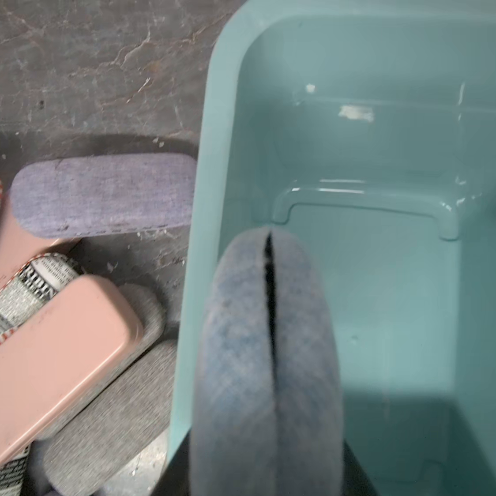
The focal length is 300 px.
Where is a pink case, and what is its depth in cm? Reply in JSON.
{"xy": [81, 335], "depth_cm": 23.2}
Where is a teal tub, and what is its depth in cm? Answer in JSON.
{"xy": [481, 210], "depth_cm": 24.5}
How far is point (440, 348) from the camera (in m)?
0.275
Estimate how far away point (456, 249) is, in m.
0.275
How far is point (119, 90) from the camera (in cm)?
30.5
